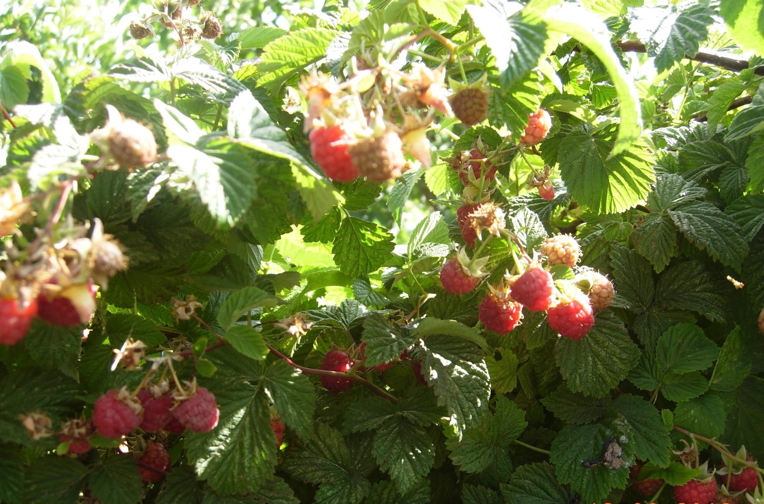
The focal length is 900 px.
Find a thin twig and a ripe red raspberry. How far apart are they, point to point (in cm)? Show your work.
Thin twig: at (336, 376), depth ≈ 41.9 cm
Ripe red raspberry: at (68, 305), depth ≈ 30.0 cm
Offset in the image plane ≈ 9.3 cm
Depth offset = 41.9 − 30.0 = 11.9 cm
Total distance = √(offset in the image plane² + depth offset²) = √(9.3² + 11.9²) = 15.1 cm
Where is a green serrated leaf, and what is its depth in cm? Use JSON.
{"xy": [457, 379], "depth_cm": 40.2}
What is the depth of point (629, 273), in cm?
46.1
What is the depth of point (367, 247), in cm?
46.1
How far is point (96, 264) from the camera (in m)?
0.294
